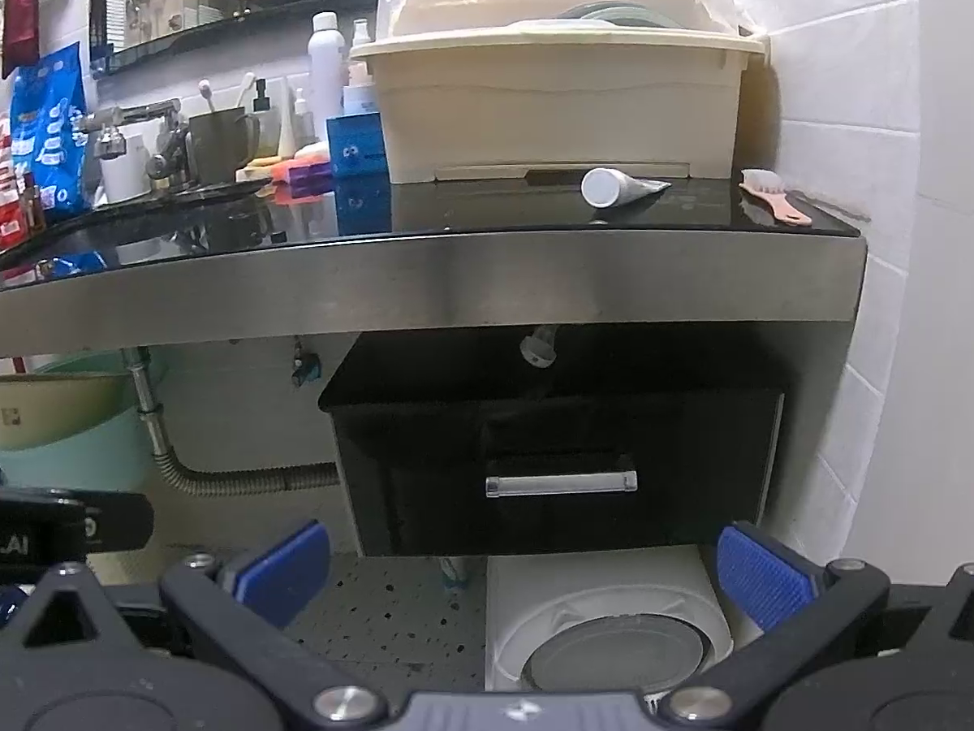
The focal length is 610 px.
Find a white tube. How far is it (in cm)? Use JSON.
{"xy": [614, 188], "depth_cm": 44.3}
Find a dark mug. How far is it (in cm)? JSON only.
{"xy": [216, 144], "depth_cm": 81.4}
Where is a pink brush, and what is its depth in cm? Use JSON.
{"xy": [773, 194], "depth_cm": 50.7}
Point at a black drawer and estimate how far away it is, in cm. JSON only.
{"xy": [553, 444], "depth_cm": 58.6}
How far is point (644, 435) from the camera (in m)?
0.587
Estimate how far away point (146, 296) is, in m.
0.438
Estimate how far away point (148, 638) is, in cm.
7.4
